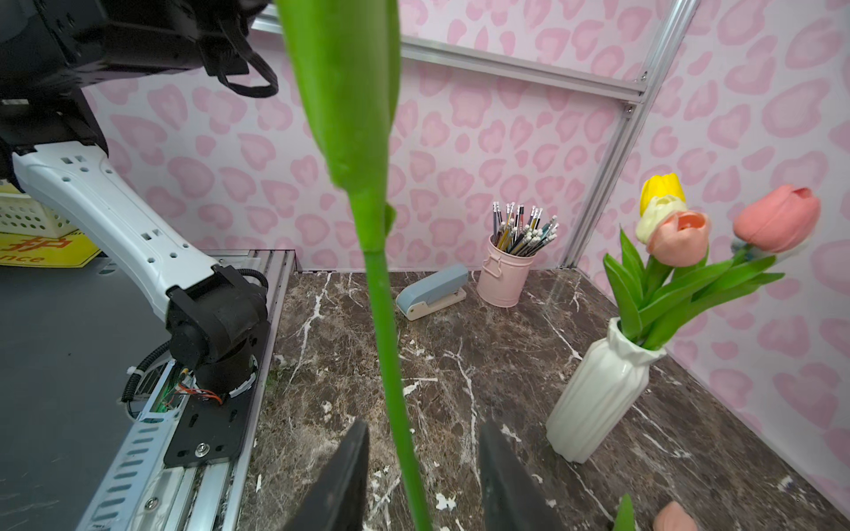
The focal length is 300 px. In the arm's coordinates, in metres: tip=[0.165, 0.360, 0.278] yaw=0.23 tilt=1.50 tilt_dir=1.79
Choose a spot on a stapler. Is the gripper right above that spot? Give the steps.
Stapler: pixel (432, 290)
Spot straight below the gripper: below the image
Offset right in the image ~ 0.043 m
Offset up in the image ~ 0.381 m
Image right, in the arm's axes = (cos(yaw), sin(yaw)) = (cos(0.23), sin(0.23)) = (0.974, 0.228)
Image up, in the arm's axes = (-sin(yaw), cos(yaw)) = (-0.228, 0.974)
Move = offset right * image right + offset up * image up = 0.043 * (0.974, 0.228) + 0.381 * (-0.228, 0.974) = (-0.045, 0.381) m
Target = tip + move = (0.165, 0.360) + (-0.045, 0.381) = (0.120, 0.741) m
Distance to move = sqrt((-0.045)**2 + 0.381**2) = 0.384 m
Lined up (within 0.02 m)? 0.384 >= 0.02, so no
